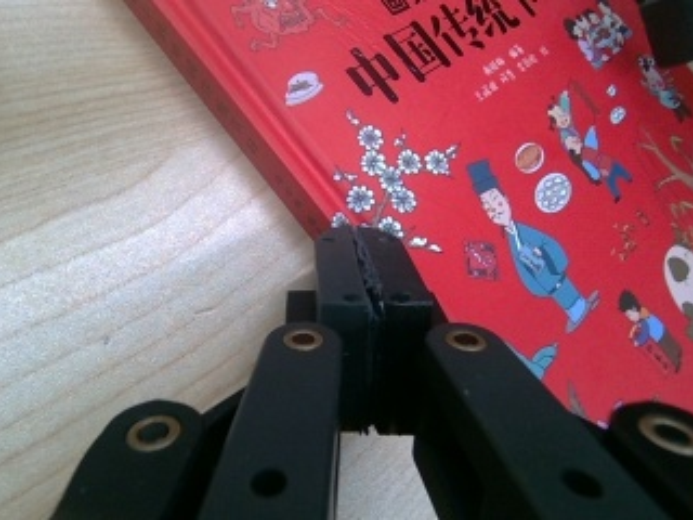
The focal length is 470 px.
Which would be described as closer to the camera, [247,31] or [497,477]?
[497,477]

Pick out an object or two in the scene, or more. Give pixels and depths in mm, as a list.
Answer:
- book [518, 163]: 133 mm

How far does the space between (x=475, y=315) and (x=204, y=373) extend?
0.060 metres

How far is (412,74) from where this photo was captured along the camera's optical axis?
123mm

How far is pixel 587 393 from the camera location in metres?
0.115

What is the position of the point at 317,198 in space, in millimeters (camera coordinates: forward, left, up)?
(98, 6, 13)

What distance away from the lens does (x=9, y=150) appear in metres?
0.091

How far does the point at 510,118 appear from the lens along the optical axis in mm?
137

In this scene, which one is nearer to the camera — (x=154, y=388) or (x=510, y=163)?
(x=154, y=388)

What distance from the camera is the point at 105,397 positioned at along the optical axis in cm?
8.6

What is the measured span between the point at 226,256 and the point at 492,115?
0.083 m

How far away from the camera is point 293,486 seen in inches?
1.86

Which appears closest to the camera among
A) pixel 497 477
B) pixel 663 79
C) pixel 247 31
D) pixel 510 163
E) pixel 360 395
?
pixel 497 477

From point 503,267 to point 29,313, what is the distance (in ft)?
0.338

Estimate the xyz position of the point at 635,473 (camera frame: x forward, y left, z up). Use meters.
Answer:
(0.056, -0.033, -0.024)

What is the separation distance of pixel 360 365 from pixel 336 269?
17 mm

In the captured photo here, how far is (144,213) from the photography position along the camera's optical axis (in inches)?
3.91

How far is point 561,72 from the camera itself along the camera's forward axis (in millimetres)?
159
